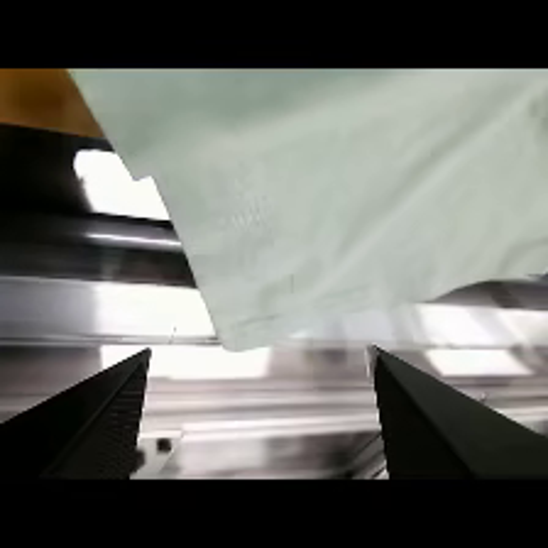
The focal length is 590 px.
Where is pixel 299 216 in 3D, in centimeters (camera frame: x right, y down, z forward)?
(1.9, -2.9, 25.7)

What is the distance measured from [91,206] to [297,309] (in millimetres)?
126

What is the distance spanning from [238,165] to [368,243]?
0.084m

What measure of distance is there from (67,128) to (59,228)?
0.047 m

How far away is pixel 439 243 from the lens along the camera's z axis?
11.48 inches

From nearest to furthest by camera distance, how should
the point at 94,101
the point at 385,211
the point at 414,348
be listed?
the point at 94,101
the point at 385,211
the point at 414,348

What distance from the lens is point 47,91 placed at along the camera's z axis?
183 mm

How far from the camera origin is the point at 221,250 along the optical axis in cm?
26.4

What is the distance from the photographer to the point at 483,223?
286 millimetres

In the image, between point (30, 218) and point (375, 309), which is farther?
point (375, 309)

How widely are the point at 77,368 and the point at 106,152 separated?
0.460 ft

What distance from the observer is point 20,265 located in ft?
0.787

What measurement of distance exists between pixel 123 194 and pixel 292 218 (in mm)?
75

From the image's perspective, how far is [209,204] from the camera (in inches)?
9.41

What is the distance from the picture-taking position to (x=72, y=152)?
20.2 centimetres

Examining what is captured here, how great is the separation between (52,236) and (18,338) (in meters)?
0.072

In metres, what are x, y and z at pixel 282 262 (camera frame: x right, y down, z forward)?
(0.013, -0.009, 0.278)

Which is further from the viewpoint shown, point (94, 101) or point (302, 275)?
point (302, 275)

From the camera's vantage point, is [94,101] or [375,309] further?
[375,309]

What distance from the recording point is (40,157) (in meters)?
0.201

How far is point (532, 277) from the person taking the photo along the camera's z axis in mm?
331

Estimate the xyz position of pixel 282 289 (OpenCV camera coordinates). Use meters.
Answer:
(0.013, 0.003, 0.293)

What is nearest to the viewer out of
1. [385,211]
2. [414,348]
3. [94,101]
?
[94,101]
